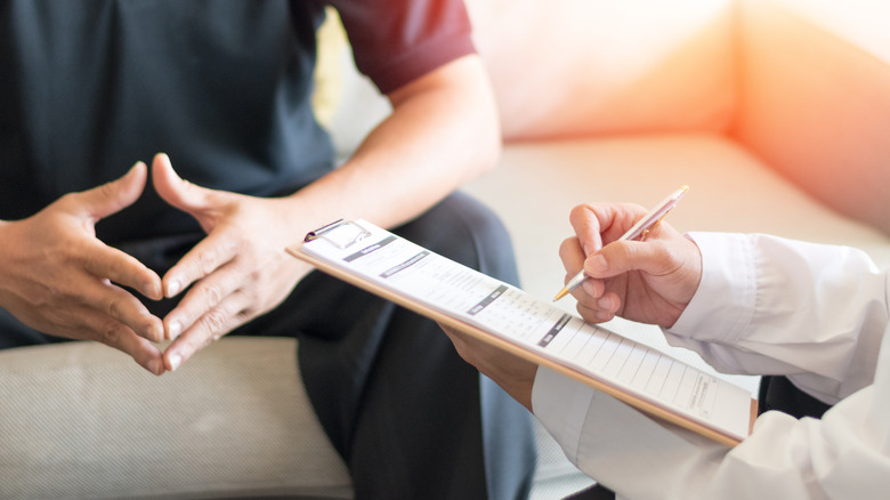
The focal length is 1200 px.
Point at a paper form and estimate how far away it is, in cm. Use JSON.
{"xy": [535, 324], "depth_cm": 71.1}
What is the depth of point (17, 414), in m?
0.89
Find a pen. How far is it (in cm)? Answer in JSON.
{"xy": [632, 233], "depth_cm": 76.2}
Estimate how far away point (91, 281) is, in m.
0.84
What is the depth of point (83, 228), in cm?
84.6
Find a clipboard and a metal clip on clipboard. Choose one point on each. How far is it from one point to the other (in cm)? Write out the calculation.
Clipboard: pixel (427, 268), depth ≈ 73.4 cm
Metal clip on clipboard: pixel (340, 233), depth ≈ 73.7 cm
Gap in the image plane ≈ 5.8 cm
Depth gap = 73.7 - 73.4 = 0.3 cm
Straight-line distance = √(gap in the image plane² + depth gap²) = √(5.8² + 0.3²) = 5.8 cm
